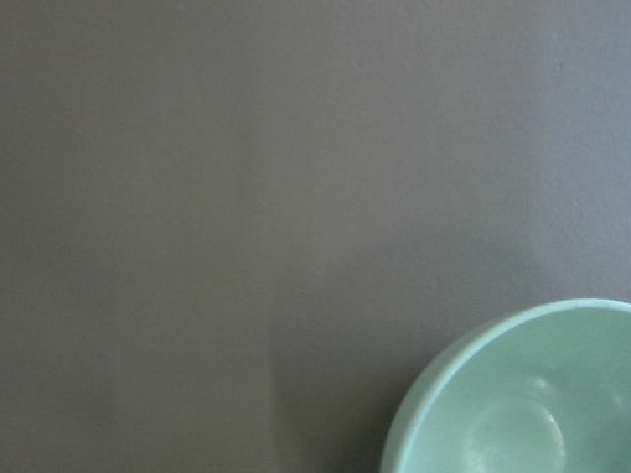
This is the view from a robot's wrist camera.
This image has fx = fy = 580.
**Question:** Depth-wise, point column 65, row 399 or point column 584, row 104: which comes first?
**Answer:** That's point column 65, row 399.

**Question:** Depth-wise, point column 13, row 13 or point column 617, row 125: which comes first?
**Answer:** That's point column 13, row 13.

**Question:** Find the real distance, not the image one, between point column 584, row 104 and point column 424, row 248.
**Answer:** It's about 0.093 m.

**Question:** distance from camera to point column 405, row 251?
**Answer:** Approximately 0.220 m.

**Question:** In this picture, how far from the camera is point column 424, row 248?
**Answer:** Somewhere near 0.222 m.

